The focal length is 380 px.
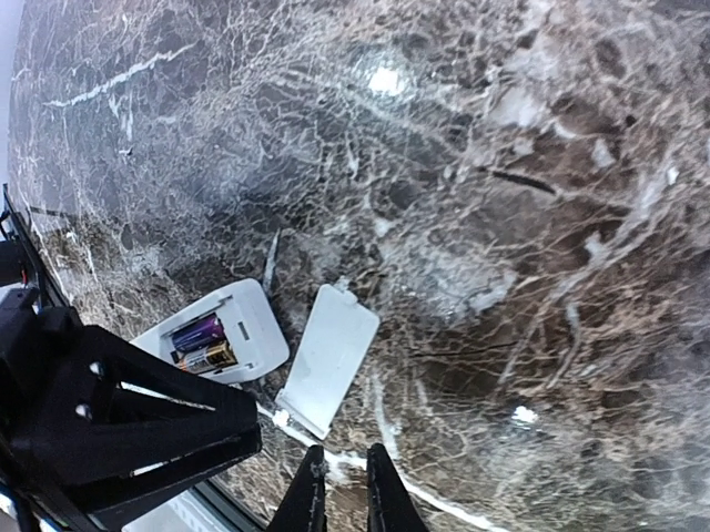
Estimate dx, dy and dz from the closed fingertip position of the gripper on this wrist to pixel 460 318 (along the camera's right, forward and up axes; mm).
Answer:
(33, 12, 37)

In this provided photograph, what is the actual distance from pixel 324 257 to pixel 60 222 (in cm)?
30.0

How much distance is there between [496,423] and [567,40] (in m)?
0.111

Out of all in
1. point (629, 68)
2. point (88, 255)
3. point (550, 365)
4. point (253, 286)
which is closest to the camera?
point (629, 68)

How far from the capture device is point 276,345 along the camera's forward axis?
0.448ft

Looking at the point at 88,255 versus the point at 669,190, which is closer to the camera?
the point at 669,190

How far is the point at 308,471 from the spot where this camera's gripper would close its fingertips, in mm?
20

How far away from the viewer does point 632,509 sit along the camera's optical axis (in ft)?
0.271

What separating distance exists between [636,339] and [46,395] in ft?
0.598

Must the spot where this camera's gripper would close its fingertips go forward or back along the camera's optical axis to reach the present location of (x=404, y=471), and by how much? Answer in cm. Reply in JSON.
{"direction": "forward", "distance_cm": 3.5}

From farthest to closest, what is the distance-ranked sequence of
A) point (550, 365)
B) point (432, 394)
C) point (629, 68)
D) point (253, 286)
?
1. point (253, 286)
2. point (432, 394)
3. point (550, 365)
4. point (629, 68)

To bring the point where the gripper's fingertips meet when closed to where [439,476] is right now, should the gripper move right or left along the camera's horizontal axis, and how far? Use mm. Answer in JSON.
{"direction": "right", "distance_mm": 34}

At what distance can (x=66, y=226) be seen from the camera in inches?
10.75

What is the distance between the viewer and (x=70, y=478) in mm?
87

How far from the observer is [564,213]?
8.4 centimetres

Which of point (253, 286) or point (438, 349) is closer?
point (438, 349)

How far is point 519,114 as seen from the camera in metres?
0.084

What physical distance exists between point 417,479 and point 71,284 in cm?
33.4

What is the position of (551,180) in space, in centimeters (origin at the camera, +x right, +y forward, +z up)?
(5.2, 8.4, 2.2)

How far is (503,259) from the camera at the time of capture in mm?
95

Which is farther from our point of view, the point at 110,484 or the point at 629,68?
the point at 110,484

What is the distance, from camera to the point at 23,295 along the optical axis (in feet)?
0.358

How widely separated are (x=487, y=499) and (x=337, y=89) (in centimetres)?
14.8

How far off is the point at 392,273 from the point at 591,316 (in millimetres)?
59

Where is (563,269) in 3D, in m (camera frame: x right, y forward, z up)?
(0.056, 0.087, -0.001)

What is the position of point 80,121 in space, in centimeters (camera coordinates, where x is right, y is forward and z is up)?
(-19.6, 22.1, 10.8)

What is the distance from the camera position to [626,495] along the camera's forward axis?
0.084 metres
